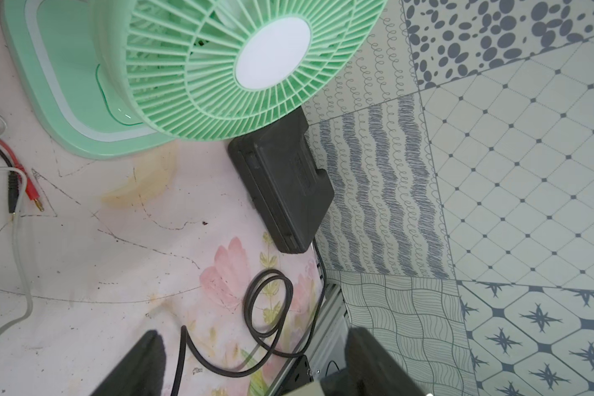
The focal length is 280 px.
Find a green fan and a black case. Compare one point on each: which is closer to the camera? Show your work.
Green fan: pixel (229, 36), depth ≈ 17.1 cm
Black case: pixel (283, 189), depth ≈ 49.1 cm
Comparison: 17.1 < 49.1
Closer to the camera: green fan
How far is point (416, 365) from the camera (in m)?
0.68
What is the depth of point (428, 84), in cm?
50.0
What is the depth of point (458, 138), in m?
0.49
